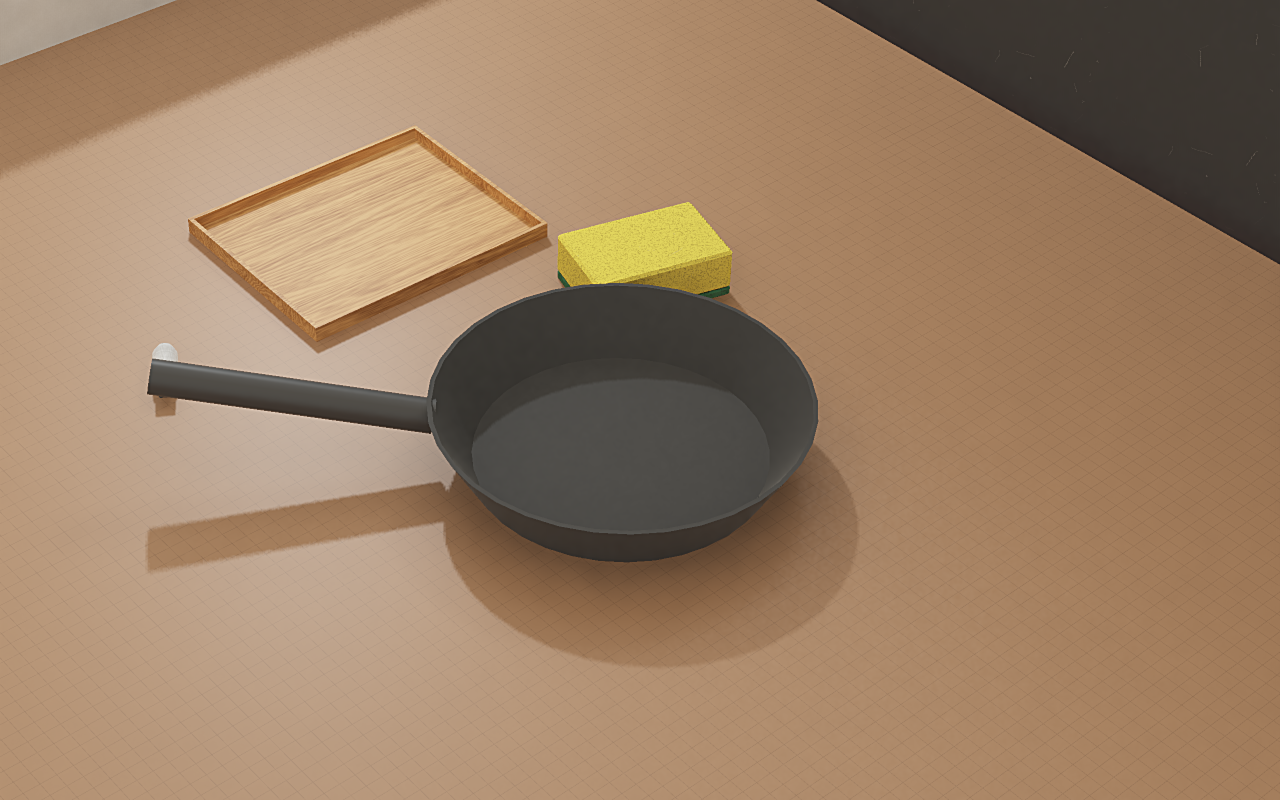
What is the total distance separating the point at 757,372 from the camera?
151.3 centimetres

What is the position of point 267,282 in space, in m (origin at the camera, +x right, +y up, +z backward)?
(-0.249, 0.079, -1.588)

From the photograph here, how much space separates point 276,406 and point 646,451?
23.0 centimetres

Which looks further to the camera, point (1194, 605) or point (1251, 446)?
point (1251, 446)

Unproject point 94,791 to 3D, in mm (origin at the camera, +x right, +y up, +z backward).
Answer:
(-290, -208, -1259)

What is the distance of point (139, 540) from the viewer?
140.8cm

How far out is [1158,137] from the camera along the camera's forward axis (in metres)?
1.743

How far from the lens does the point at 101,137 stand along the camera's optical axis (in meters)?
1.735

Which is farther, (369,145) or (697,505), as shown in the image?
(369,145)

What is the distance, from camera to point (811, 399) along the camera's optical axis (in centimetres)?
146.0

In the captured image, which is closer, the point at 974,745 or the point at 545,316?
the point at 974,745

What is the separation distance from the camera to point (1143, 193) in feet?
5.652

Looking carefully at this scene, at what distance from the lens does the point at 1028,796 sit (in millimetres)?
1277

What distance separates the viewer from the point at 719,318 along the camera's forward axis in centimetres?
153.0

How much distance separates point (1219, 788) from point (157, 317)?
0.745 m

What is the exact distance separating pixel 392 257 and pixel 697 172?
242 millimetres

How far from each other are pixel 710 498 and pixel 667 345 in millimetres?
139
